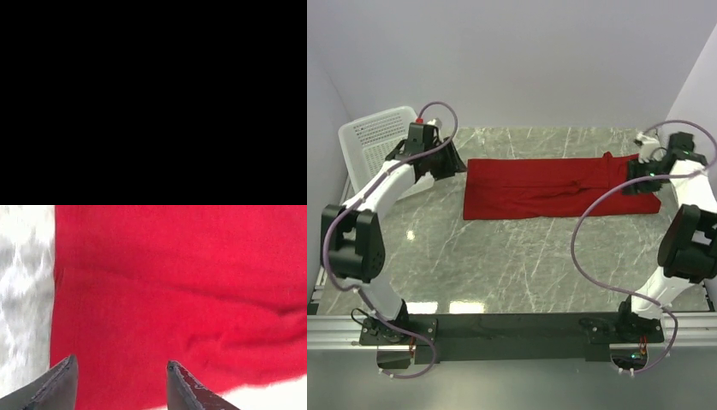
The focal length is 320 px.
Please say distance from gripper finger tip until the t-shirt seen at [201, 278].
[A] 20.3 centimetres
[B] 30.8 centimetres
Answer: [A]
